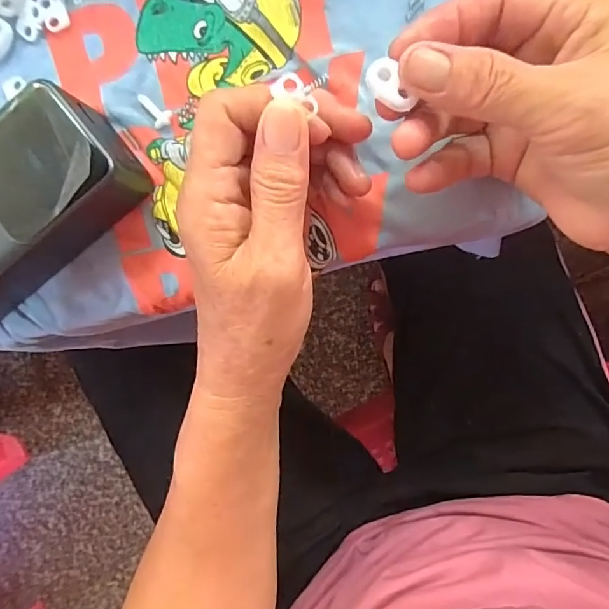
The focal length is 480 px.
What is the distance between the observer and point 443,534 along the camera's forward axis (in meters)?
0.34

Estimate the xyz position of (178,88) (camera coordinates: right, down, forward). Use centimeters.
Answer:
(-6.6, -11.3, 25.2)

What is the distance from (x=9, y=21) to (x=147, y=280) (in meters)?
0.15

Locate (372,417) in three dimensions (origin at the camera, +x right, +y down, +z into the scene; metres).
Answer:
(0.079, 0.132, 0.560)

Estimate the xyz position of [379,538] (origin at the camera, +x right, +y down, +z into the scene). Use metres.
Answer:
(0.056, 0.174, 0.359)

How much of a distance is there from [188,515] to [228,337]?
0.335 feet

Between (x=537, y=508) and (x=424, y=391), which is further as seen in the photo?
(x=424, y=391)

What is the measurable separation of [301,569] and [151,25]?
38.9cm

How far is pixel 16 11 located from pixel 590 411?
45.0 centimetres

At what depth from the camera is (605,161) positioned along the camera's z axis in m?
0.17

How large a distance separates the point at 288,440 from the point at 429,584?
169 mm

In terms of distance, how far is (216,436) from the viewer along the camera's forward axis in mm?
229

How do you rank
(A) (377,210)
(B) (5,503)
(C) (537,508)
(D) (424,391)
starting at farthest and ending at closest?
(B) (5,503), (D) (424,391), (C) (537,508), (A) (377,210)

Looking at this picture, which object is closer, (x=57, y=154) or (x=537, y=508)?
(x=57, y=154)

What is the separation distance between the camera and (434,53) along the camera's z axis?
0.578 feet

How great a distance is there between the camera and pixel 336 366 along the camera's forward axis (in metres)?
0.81

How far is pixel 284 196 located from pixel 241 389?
0.09 metres

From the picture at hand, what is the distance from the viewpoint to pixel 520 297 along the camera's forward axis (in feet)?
1.25

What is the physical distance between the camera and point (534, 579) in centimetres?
27.4

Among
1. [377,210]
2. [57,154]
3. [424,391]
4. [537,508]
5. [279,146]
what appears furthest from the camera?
[424,391]

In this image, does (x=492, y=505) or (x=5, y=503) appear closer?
(x=492, y=505)

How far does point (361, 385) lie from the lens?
80.6 cm

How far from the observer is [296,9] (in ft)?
0.80
